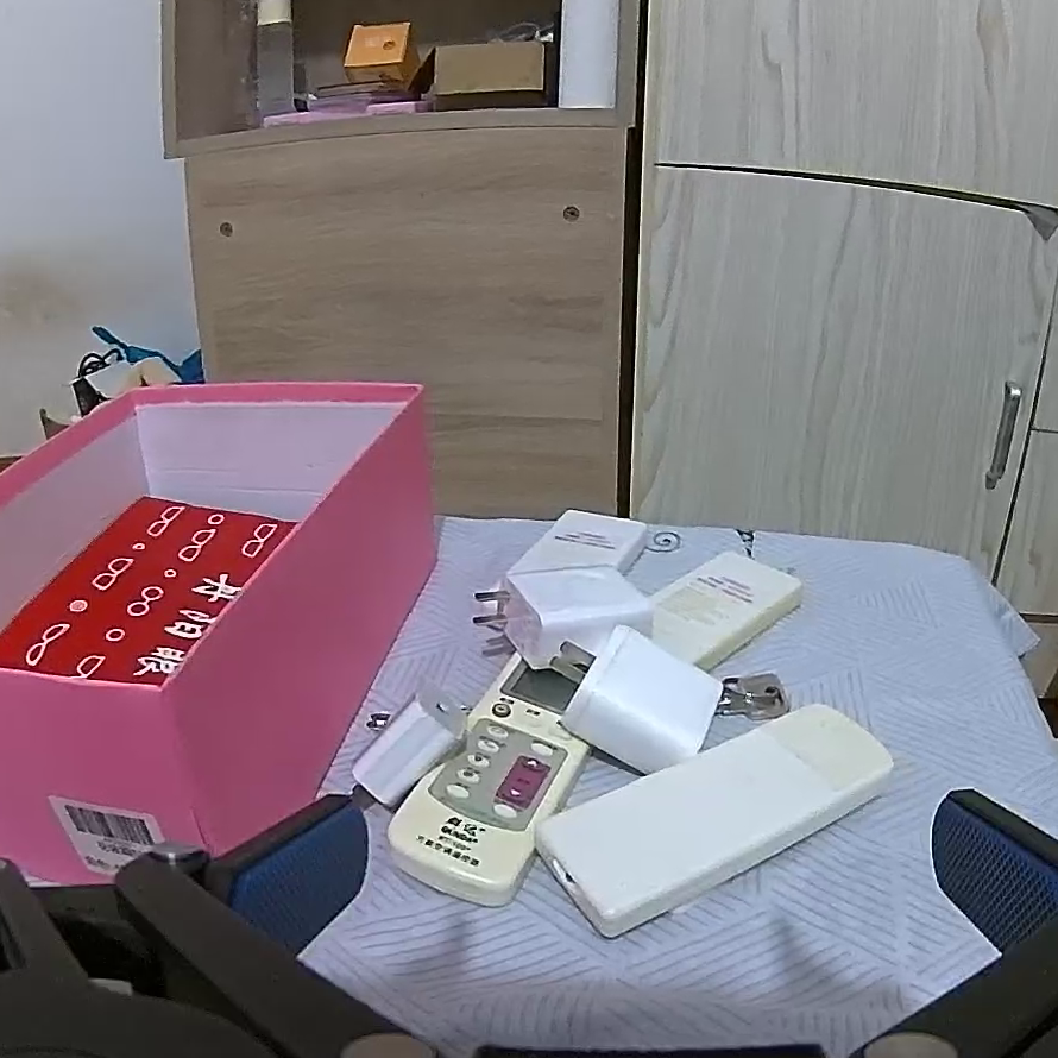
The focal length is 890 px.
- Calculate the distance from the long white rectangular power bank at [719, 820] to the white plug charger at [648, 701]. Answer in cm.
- about 6.3 centimetres
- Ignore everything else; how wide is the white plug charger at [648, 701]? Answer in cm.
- about 5.6 centimetres
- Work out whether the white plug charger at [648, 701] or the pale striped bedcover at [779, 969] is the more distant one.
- the white plug charger
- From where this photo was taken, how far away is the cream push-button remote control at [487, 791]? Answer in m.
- about 0.335 metres
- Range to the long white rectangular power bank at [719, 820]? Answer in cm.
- about 32.1 centimetres
